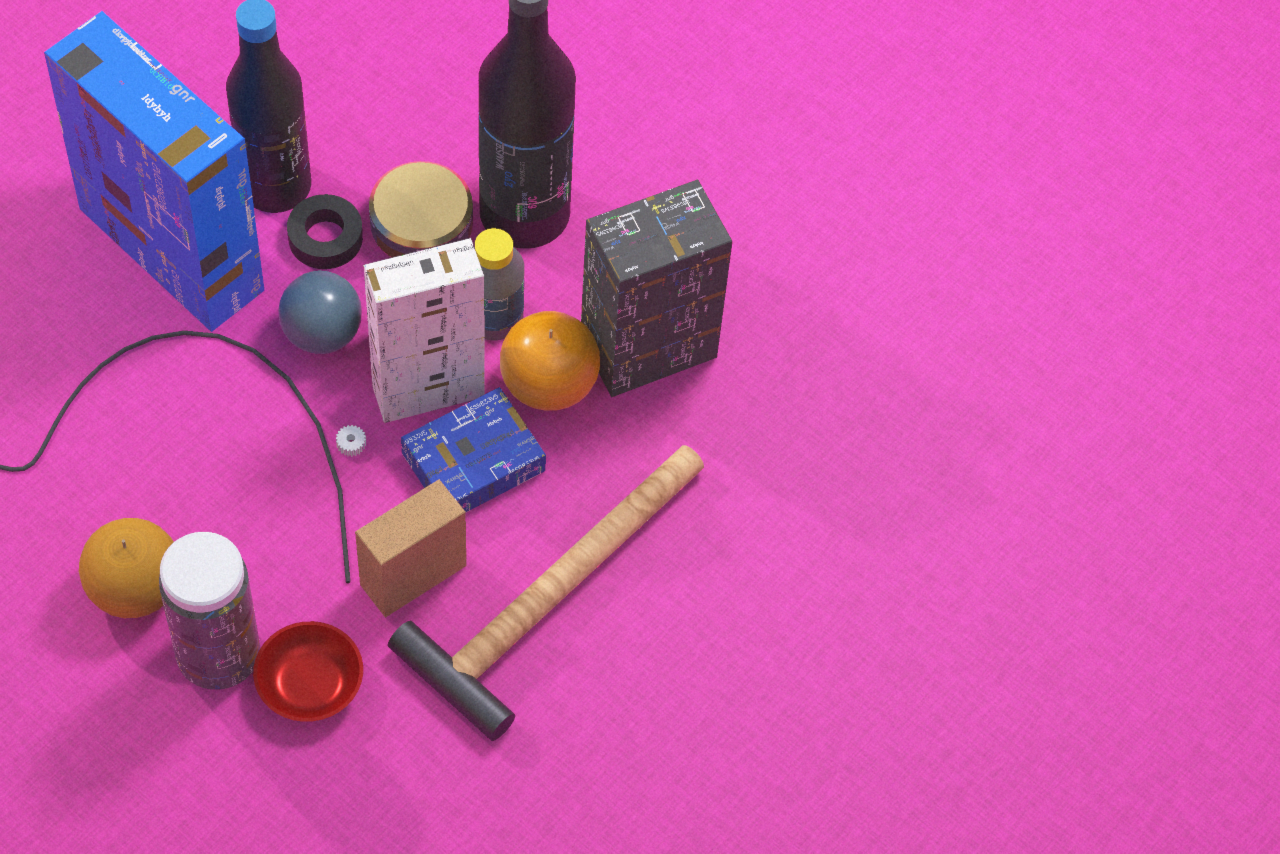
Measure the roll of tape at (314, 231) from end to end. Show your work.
Physical size ≈ 6.0 cm
Edges: (287, 231), (361, 231)
Apparent size = 361 - 287 = 74 px
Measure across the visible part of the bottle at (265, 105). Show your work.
Physical size ≈ 5.8 cm
Edges: (229, 110), (303, 101)
Apparent size = √((303 - 229)² + (110 - 101)²) = 75 px
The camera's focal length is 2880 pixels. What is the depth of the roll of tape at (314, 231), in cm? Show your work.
Depth = focal length × physical size / apparent size = 2880 × 6.0 / 74 = 233.5 cm
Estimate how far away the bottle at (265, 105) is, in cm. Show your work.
Depth = focal length × physical size / apparent size = 2880 × 5.8 / 75 = 222.7 cm
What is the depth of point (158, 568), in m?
2.164
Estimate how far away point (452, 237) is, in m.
2.352
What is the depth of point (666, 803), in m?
2.155
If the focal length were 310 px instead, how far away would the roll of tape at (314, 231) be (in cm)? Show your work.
Depth = focal length × physical size / apparent size = 310 × 6.0 / 74 = 25.1 cm
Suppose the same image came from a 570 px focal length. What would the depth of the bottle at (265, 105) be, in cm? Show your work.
Depth = focal length × physical size / apparent size = 570 × 5.8 / 75 = 44.1 cm
